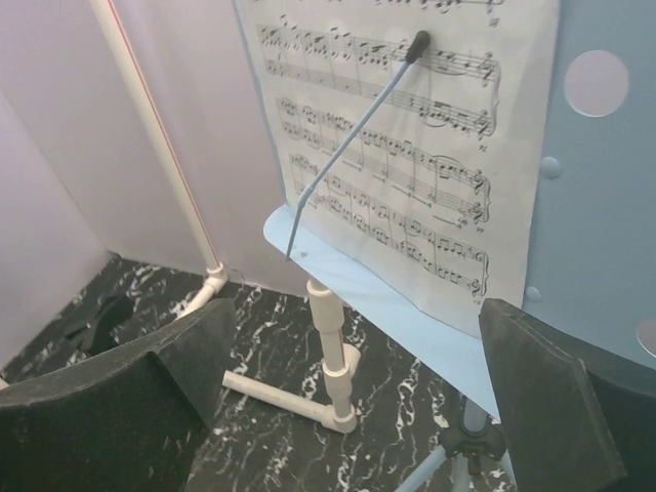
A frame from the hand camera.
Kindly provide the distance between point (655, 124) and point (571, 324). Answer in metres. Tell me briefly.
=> Just about 0.091 meters.
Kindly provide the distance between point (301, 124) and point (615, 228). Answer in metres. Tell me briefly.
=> Just about 0.194 meters.
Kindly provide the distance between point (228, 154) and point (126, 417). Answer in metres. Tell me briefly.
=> Just about 0.664 meters.
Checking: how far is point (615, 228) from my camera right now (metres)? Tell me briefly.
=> 0.144 meters.
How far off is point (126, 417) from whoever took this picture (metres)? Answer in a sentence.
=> The camera is 0.084 meters from point (126, 417).
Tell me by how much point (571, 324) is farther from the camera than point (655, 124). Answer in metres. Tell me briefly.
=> Something like 0.060 meters.
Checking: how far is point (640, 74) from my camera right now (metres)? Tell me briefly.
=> Depth: 0.117 meters.
